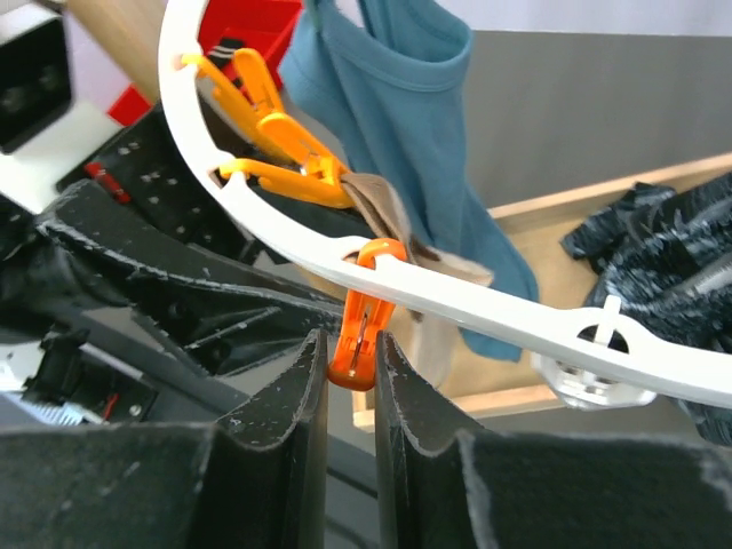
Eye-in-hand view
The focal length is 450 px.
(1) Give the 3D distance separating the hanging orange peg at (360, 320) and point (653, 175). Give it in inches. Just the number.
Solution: 21.3
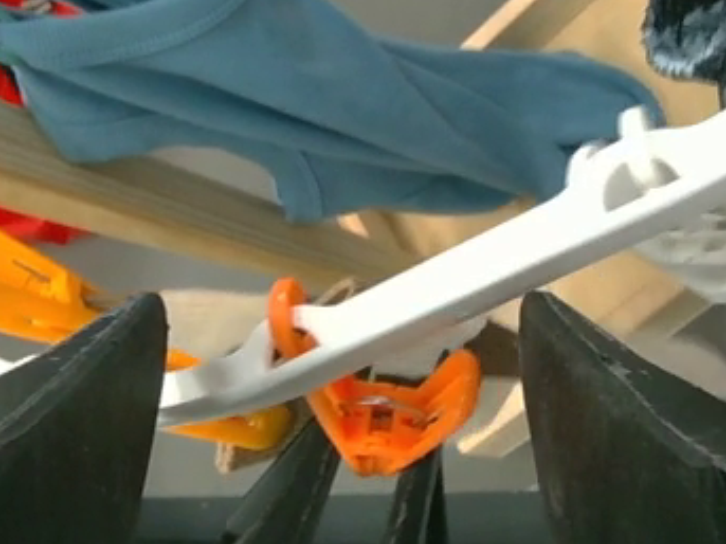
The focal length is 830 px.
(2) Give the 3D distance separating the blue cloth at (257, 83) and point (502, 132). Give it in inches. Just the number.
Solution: 7.4
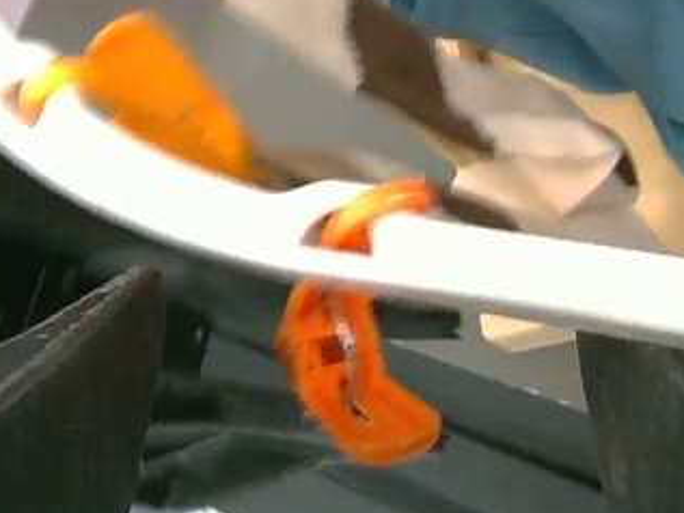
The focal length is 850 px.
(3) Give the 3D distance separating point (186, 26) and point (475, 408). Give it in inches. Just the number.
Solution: 18.0
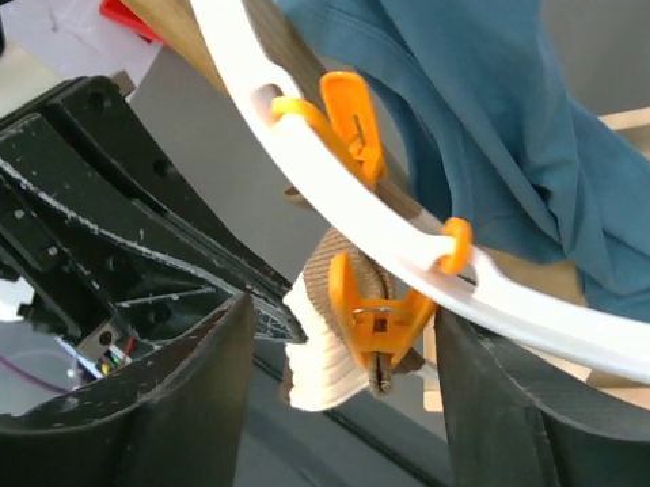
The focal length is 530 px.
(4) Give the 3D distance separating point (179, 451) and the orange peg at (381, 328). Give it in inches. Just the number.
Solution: 3.1
